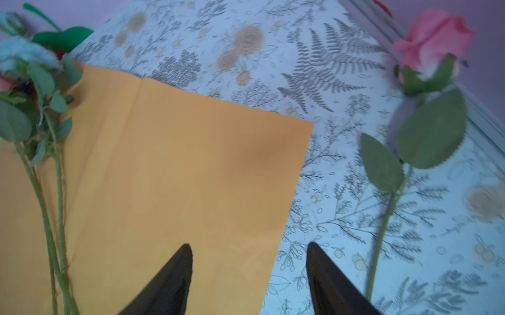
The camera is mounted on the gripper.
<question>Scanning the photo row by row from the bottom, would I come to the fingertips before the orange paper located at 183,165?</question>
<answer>yes</answer>
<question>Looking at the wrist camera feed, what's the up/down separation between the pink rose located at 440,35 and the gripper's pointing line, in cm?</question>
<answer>up 10.4</answer>
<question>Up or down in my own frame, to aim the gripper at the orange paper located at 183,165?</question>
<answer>down</answer>
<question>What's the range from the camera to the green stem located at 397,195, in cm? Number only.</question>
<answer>16.5</answer>
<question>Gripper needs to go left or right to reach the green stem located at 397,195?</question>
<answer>right</answer>
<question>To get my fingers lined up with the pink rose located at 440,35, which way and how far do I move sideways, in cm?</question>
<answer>right 16.8</answer>
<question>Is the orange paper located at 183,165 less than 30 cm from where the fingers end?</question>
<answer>yes</answer>
